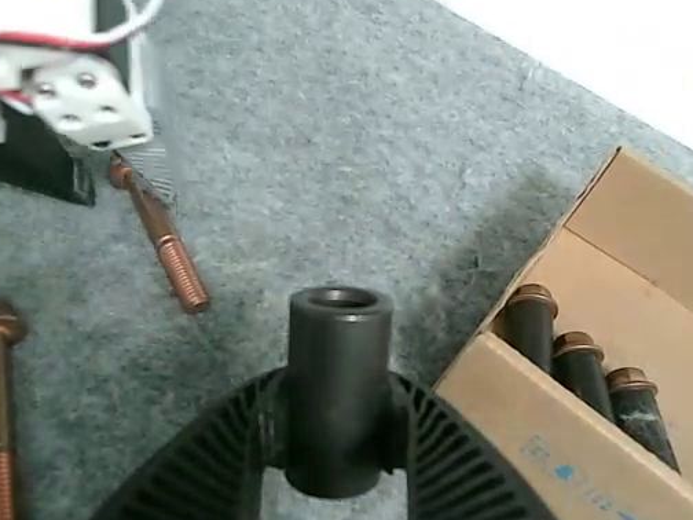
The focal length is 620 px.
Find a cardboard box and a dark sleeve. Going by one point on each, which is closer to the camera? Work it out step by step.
Cardboard box: at (627, 480), depth ≈ 17.0 cm
Dark sleeve: at (340, 351), depth ≈ 11.3 cm
Depths: 11.3 < 17.0
Closer: dark sleeve
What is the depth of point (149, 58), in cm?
18.3
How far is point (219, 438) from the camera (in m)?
0.100
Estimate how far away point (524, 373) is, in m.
0.173
